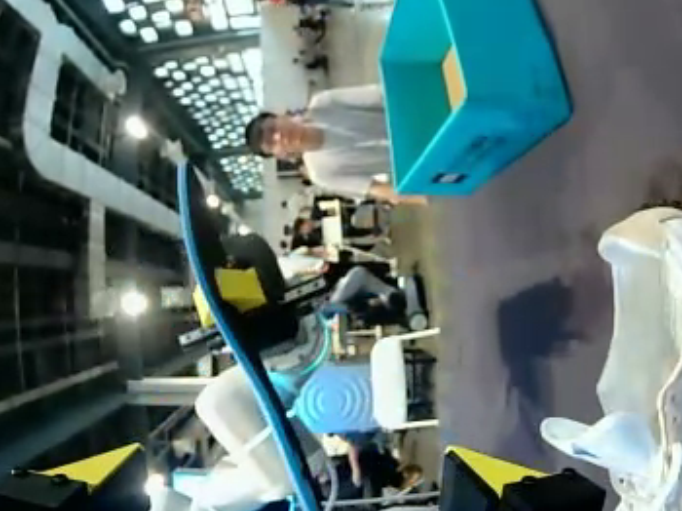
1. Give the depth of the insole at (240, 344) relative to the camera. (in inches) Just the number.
9.7
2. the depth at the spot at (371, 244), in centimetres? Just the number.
500.7
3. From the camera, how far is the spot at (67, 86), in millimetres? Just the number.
4646
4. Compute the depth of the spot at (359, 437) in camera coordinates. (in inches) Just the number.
145.7
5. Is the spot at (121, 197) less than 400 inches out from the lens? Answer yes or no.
yes
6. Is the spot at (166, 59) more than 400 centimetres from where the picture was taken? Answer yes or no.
yes
